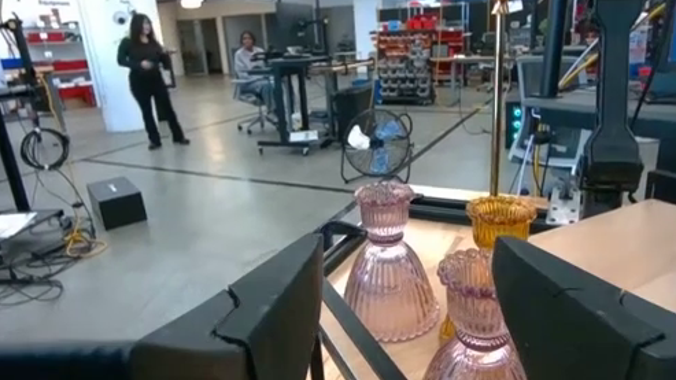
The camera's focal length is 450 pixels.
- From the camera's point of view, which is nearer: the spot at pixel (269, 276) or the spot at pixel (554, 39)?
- the spot at pixel (269, 276)
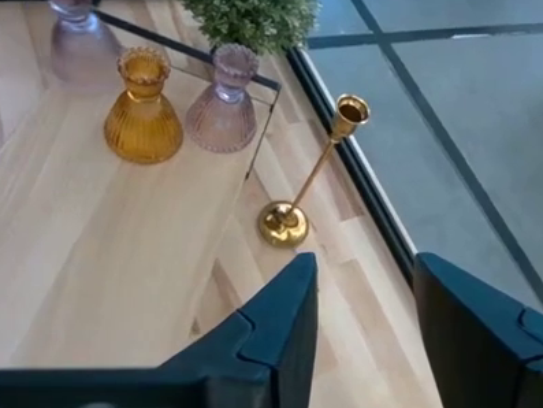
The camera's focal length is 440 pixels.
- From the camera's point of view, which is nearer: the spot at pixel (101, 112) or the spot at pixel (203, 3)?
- the spot at pixel (101, 112)
